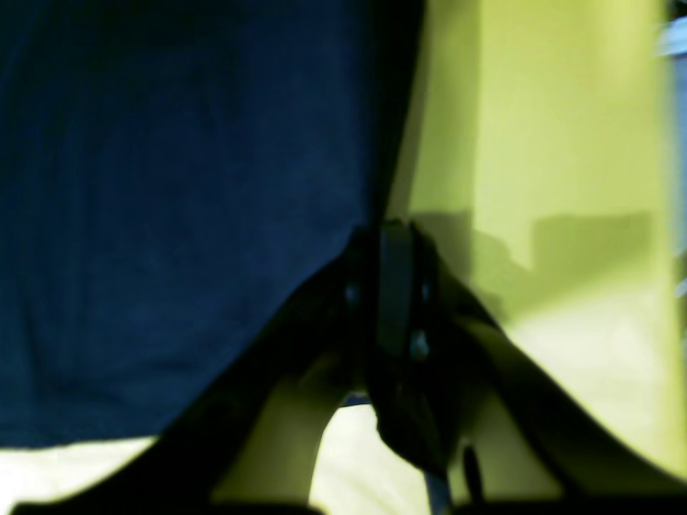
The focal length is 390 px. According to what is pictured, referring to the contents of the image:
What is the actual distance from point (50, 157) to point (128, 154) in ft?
0.158

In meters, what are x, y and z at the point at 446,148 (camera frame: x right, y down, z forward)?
(0.047, -0.049, 0.173)

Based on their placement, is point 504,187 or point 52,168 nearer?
point 504,187

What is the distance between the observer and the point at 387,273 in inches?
3.66

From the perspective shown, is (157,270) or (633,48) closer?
(633,48)

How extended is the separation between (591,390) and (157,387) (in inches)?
8.91

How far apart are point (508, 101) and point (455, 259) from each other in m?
0.073

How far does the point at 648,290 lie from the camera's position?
6.08 inches

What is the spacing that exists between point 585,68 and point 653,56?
25mm

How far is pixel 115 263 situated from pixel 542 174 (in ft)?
0.736

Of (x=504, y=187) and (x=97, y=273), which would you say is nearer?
(x=504, y=187)

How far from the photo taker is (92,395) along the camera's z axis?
0.243 meters

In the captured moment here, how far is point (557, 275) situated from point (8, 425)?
1.101 ft

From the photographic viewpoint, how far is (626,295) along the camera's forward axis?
0.157 m

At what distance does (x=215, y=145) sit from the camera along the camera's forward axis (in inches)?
7.98

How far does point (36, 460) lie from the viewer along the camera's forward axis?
0.269m

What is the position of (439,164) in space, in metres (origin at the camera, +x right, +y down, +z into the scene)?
(0.044, -0.042, 0.175)

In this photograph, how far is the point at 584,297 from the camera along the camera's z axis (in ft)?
0.533

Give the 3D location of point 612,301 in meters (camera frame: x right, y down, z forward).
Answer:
(0.119, 0.019, 0.159)

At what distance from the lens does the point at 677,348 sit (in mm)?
155

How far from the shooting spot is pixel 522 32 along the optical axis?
15.5cm
